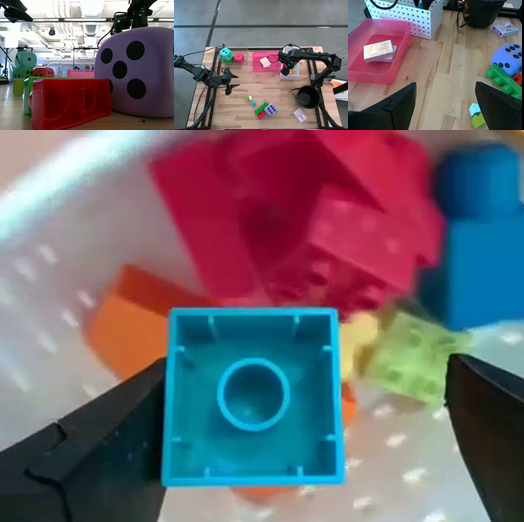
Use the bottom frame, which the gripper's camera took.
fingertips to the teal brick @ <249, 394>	0.8 inches
